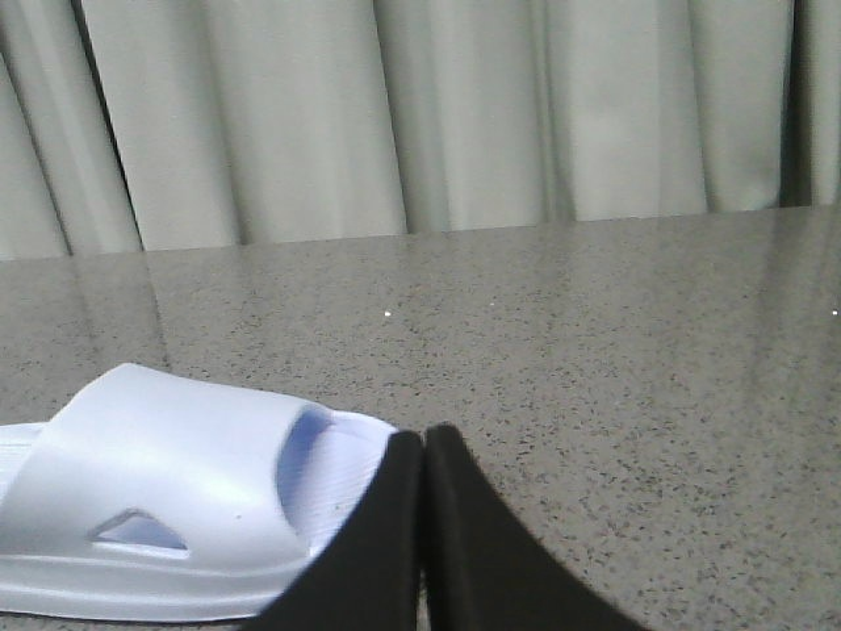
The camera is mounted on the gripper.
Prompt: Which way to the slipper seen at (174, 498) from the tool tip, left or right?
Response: For the slipper seen at (174, 498), it's left.

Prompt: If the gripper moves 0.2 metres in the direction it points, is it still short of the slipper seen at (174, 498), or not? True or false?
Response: False

